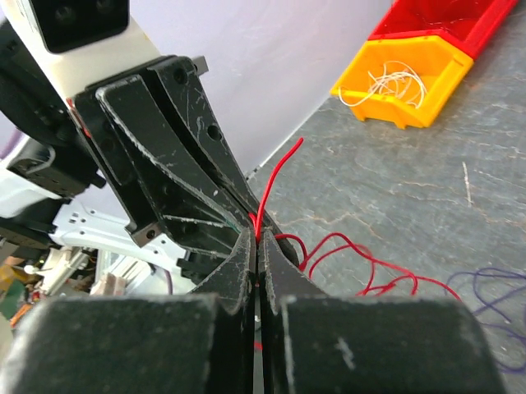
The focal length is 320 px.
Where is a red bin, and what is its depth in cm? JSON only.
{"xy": [464, 20], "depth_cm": 54.2}
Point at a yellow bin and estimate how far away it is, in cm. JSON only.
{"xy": [440, 65], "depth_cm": 49.8}
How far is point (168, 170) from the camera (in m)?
0.15
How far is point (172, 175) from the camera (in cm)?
15.4
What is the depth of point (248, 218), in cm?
16.1
